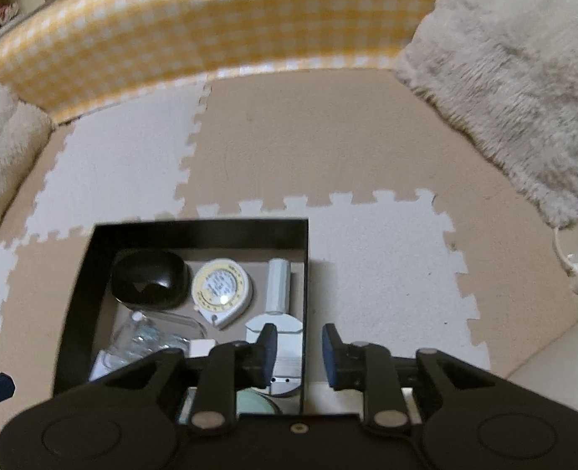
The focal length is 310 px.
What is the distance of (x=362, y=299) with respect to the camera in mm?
261

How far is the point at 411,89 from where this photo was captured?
422mm

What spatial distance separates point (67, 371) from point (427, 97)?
53.8cm

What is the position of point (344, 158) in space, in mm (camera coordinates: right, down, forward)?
(64, -89, 351)

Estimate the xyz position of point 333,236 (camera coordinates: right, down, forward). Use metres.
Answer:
(0.042, 0.001, 0.298)

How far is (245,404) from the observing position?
8.08 inches

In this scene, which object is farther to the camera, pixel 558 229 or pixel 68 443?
pixel 558 229

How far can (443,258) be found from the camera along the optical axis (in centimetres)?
27.4

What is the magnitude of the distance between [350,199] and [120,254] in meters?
0.24

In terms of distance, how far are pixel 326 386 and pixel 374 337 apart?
58 millimetres

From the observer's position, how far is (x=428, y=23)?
0.35 metres

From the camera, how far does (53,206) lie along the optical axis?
14.45 inches

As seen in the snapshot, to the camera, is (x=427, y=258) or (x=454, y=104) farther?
(x=454, y=104)

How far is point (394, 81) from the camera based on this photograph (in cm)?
44.2

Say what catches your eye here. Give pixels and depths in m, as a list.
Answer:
- furry pillow [525, 88]: 0.242 m

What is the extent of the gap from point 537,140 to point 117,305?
489 millimetres

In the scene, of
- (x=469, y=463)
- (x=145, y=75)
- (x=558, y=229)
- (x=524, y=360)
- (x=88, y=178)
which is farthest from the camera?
(x=145, y=75)

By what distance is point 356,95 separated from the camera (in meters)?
0.42
